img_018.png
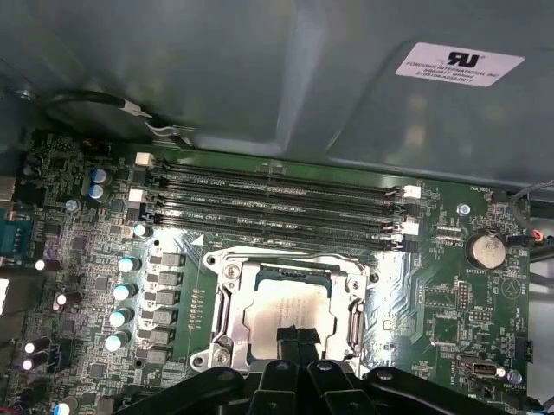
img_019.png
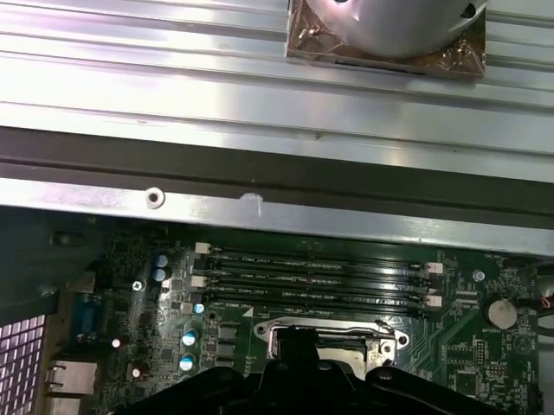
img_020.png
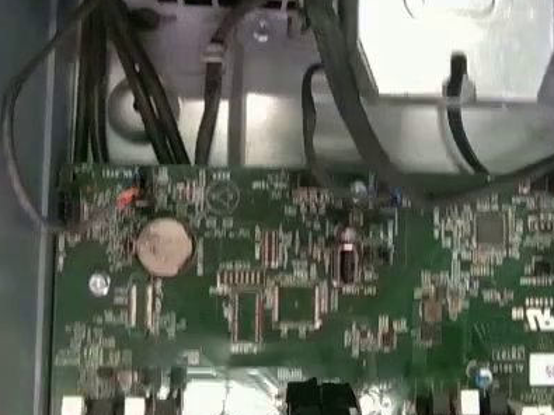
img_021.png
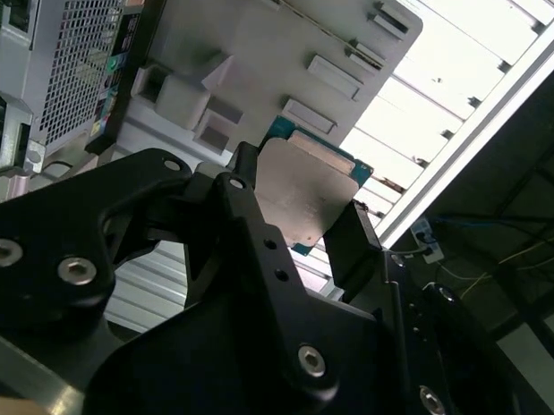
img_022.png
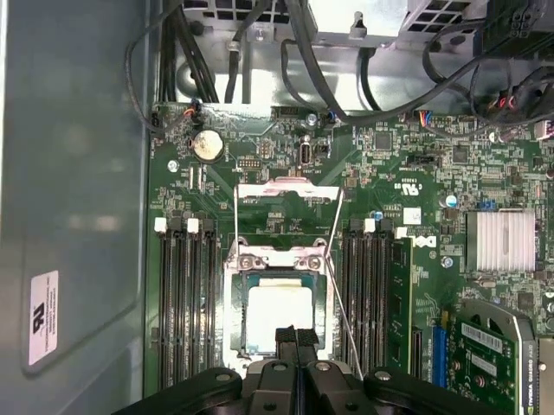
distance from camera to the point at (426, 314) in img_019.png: 21.5 cm
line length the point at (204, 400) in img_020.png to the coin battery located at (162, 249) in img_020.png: 5.8 cm
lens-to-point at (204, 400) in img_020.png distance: 20.7 cm
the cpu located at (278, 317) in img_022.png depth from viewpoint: 23.1 cm
